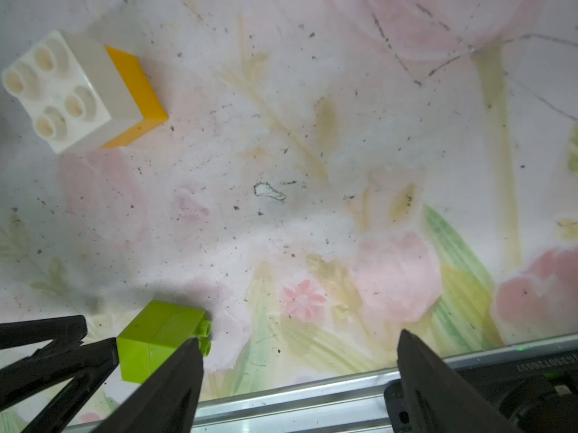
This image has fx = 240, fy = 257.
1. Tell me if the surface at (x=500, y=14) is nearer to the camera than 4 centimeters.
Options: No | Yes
No
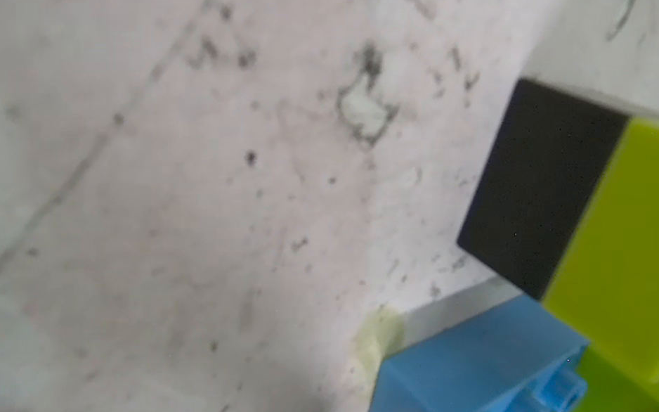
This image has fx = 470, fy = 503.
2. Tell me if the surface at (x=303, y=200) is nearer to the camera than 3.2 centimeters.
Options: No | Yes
No
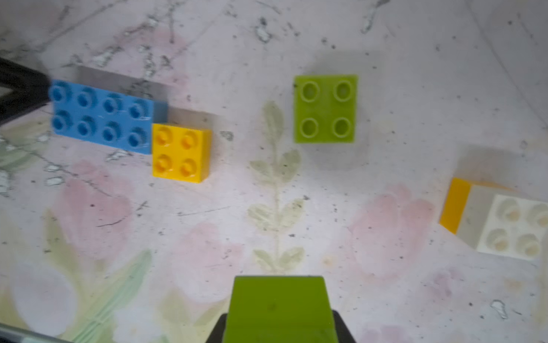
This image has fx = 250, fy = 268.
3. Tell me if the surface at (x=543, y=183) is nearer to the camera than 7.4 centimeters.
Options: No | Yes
No
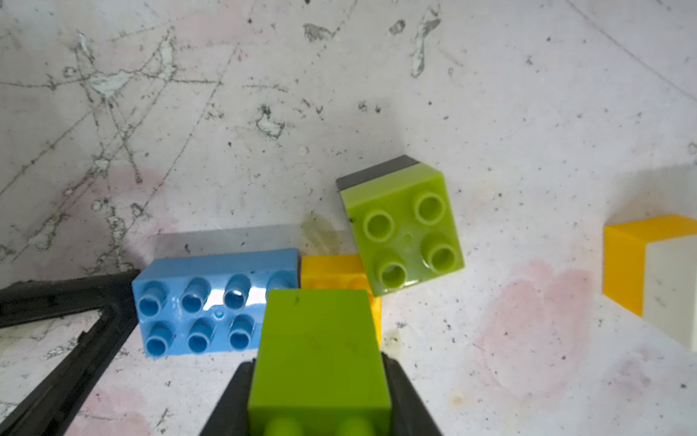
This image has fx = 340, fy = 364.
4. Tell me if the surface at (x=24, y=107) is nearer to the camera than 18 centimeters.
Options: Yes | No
Yes
